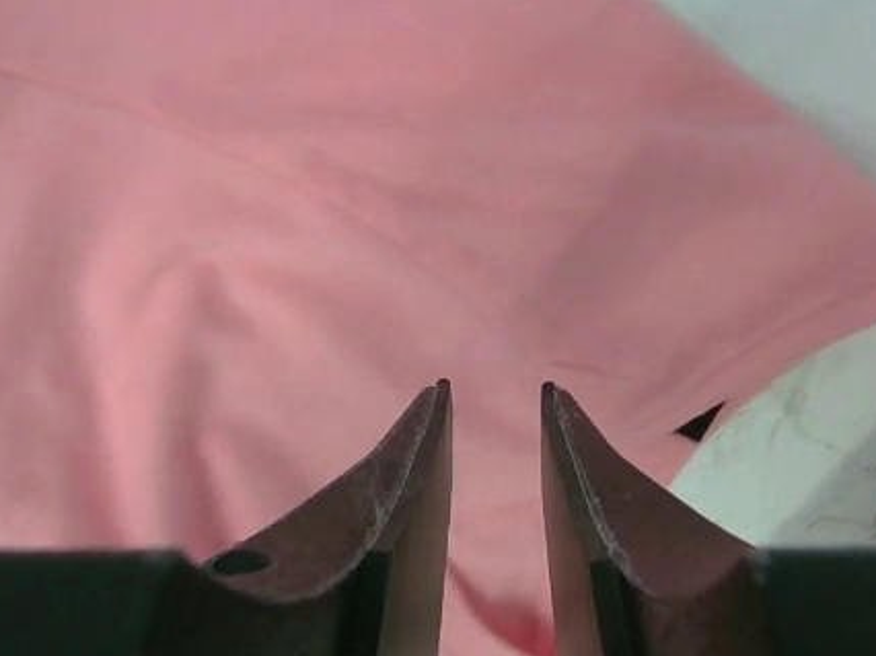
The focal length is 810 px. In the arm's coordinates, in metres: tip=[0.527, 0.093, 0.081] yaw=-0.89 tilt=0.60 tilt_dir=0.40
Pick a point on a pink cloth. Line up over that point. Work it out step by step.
Pink cloth: pixel (258, 128)
Where the gripper would land: (451, 307)
Offset right in the picture ≈ -0.043 m
Offset up in the picture ≈ 0.047 m
Picture right, in the arm's axes = (cos(yaw), sin(yaw)) = (cos(-0.89), sin(-0.89)) = (0.629, -0.777)
Picture up, in the arm's axes = (-sin(yaw), cos(yaw)) = (0.777, 0.629)
Move = offset right · picture right + offset up · picture up = -0.043 · (0.629, -0.777) + 0.047 · (0.777, 0.629) = (0.009, 0.063) m
Target = tip + move = (0.527, 0.093) + (0.009, 0.063) = (0.536, 0.156) m
Distance to move = √(0.009² + 0.063²) = 0.064 m
Lined up before moving (within 0.02 m)? 0.064 ≥ 0.02, so no
